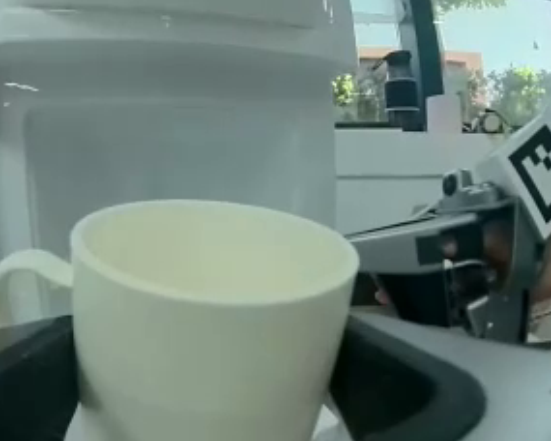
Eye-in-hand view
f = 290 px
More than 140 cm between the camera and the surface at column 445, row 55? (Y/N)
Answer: N
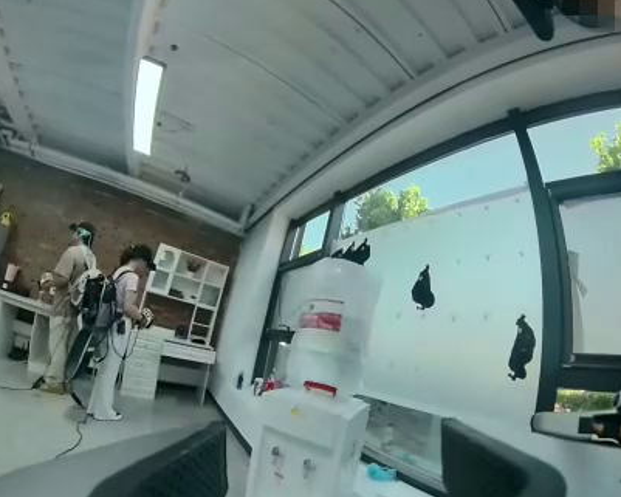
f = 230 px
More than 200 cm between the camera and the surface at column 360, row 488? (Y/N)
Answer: N
